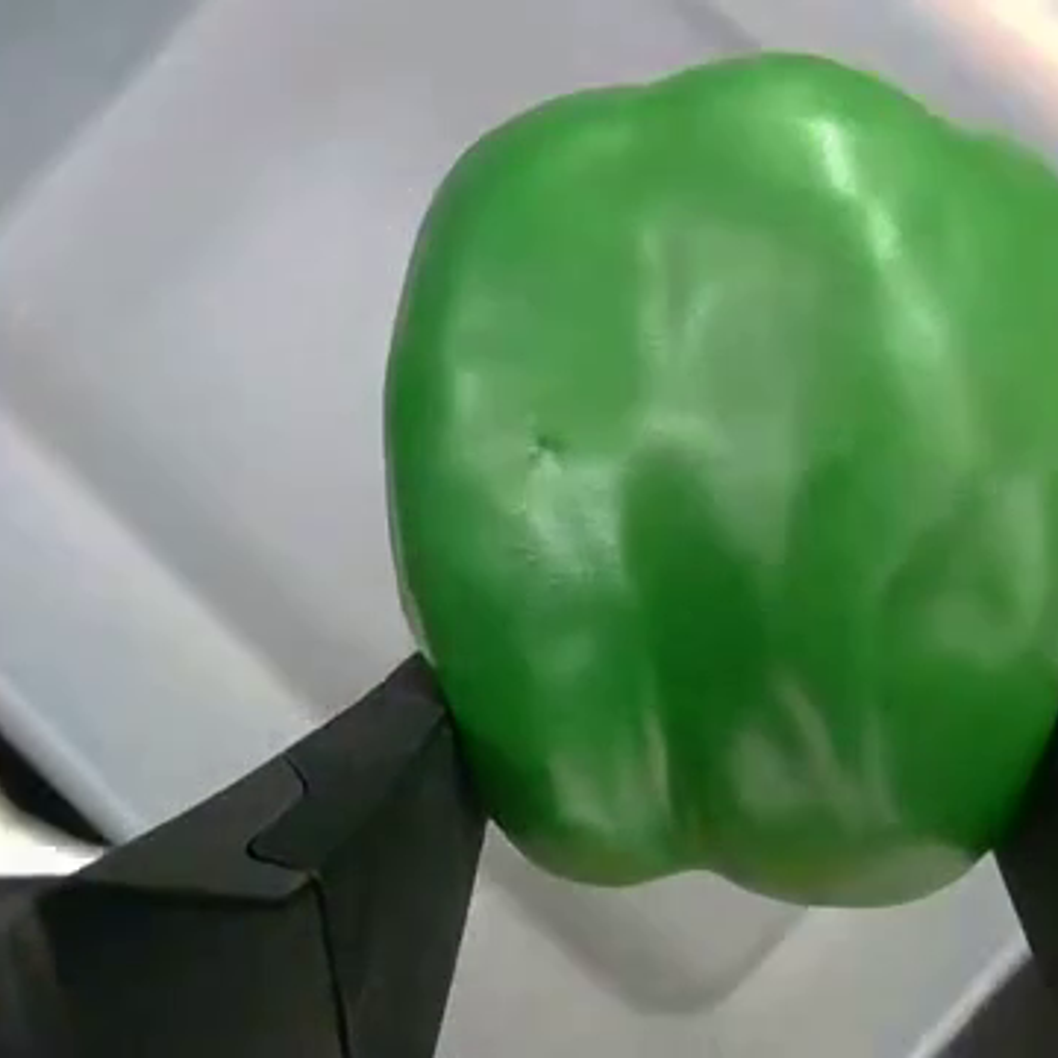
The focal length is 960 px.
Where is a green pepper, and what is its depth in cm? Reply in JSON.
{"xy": [747, 424], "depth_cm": 7.5}
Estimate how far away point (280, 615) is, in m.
0.212
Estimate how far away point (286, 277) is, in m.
0.216
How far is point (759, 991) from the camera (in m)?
0.191
